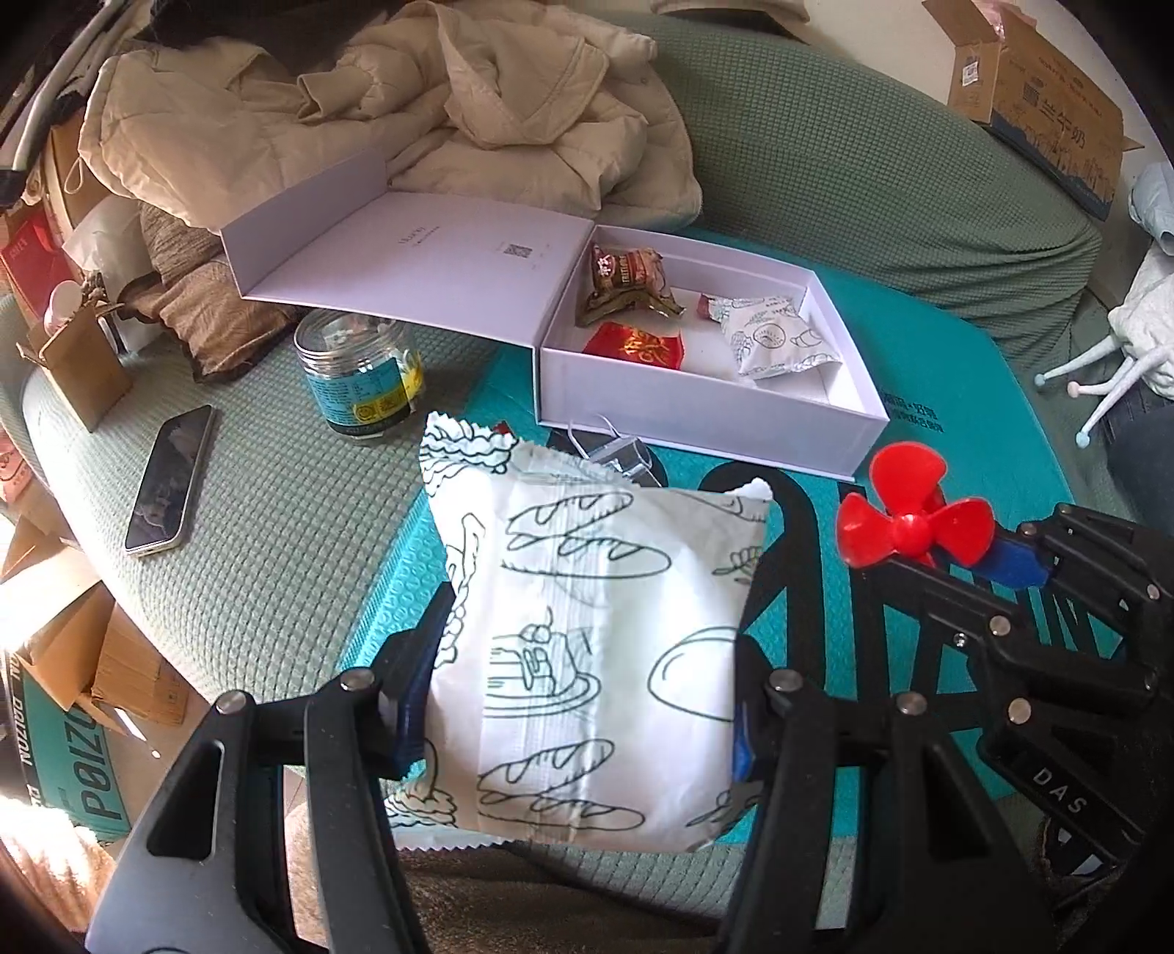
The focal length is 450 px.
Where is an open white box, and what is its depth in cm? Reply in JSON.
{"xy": [704, 434], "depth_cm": 27.2}
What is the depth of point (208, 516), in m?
0.24
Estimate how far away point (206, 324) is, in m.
0.32
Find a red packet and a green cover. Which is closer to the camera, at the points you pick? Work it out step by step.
Red packet: at (634, 344), depth ≈ 29.7 cm
Green cover: at (279, 529), depth ≈ 23.8 cm
Compare the depths: 23.8 < 29.7
Closer to the camera: green cover
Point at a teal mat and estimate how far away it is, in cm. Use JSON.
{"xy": [954, 410], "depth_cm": 33.7}
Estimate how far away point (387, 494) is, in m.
0.26
